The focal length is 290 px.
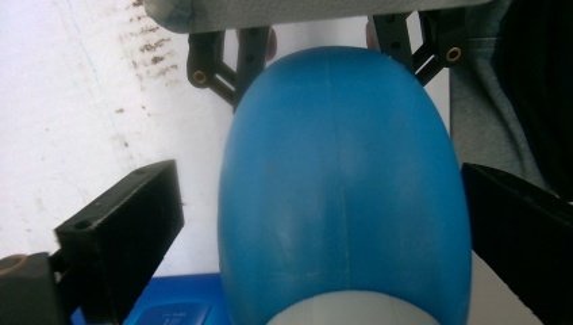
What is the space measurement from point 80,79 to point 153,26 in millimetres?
85

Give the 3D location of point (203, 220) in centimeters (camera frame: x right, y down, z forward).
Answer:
(-8.5, 5.8, 29.8)

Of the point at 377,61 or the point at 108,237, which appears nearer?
the point at 108,237

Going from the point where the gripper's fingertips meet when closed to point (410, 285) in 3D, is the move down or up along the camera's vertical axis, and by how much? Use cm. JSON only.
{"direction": "down", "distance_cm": 2.0}

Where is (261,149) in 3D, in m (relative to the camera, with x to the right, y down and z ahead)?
(-0.006, -0.003, 0.074)

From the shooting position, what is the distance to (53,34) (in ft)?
0.819

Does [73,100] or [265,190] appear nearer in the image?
[265,190]

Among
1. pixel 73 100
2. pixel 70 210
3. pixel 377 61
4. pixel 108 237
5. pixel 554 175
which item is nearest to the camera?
pixel 108 237

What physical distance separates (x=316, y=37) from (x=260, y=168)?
19.6cm

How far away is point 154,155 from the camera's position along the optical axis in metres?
0.279

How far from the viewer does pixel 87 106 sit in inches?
10.54

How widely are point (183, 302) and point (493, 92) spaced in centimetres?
39.7

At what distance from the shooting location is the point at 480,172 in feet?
0.282

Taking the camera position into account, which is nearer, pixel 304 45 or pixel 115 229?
pixel 115 229

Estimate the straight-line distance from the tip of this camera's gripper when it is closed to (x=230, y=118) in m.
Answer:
0.168

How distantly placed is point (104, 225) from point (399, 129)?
73mm

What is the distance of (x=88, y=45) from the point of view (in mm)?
250

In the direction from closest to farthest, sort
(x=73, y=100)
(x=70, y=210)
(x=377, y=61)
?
(x=377, y=61)
(x=73, y=100)
(x=70, y=210)

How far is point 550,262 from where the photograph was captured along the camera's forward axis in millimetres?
65

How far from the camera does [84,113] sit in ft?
0.886

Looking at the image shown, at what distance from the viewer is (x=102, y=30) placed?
24.6cm

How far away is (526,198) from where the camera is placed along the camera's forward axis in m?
0.072

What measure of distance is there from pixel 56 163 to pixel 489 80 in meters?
0.469

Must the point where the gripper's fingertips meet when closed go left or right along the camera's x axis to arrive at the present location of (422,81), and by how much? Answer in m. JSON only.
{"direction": "right", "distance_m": 0.046}

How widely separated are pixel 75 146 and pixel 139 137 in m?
0.068

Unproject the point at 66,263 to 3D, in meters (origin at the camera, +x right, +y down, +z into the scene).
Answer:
(-0.046, 0.021, 0.061)

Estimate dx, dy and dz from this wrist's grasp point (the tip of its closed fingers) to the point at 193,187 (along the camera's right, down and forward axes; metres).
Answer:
(-0.100, 0.017, 0.173)
